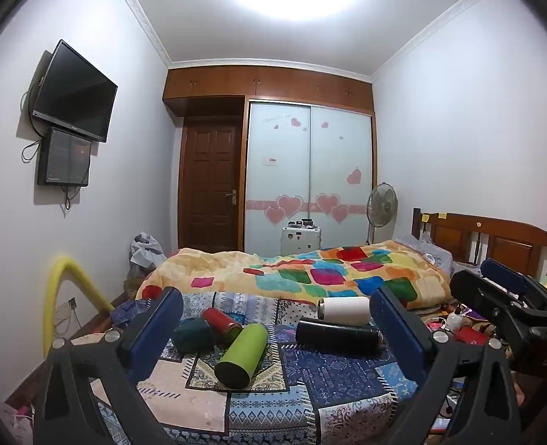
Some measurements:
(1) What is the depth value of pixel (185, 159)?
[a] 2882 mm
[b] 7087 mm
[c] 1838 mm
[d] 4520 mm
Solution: [a]
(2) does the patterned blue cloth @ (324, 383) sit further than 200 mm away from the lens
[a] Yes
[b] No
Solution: [a]
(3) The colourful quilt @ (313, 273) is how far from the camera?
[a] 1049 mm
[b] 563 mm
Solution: [a]
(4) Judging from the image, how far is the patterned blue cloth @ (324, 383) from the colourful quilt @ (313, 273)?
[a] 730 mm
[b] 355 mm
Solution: [a]
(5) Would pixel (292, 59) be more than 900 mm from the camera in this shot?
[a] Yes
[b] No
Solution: [a]
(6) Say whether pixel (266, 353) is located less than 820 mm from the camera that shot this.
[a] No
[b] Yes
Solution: [b]
